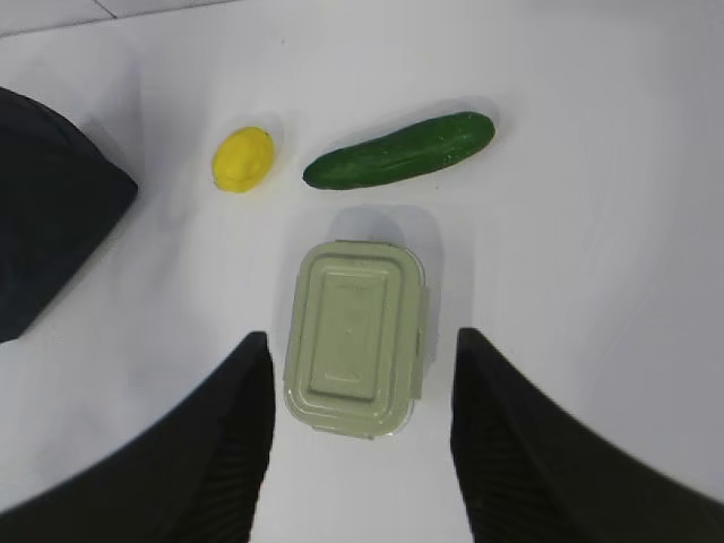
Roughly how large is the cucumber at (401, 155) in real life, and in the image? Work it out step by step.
True size ≈ 17.3 cm
Edge pixels: (310, 185), (493, 125)
Apparent size = √((493 - 310)² + (185 - 125)²) = 193 px
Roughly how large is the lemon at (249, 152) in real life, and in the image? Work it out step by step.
True size ≈ 6.9 cm
Edge pixels: (217, 185), (267, 135)
Apparent size = √((267 - 217)² + (185 - 135)²) = 71 px
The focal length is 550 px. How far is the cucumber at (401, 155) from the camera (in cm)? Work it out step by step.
Distance = focal length · true size / apparent size = 550 · 17.3 / 193 = 49.3 cm
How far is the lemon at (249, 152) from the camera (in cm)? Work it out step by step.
Distance = focal length · true size / apparent size = 550 · 6.9 / 71 = 53.5 cm
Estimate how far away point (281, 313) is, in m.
0.514
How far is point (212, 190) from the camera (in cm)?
55.7
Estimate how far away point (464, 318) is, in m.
0.470
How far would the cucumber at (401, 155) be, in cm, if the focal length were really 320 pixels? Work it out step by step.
Distance = focal length · true size / apparent size = 320 · 17.3 / 193 = 28.7 cm
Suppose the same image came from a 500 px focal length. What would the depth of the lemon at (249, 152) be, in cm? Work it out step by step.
Distance = focal length · true size / apparent size = 500 · 6.9 / 71 = 48.6 cm
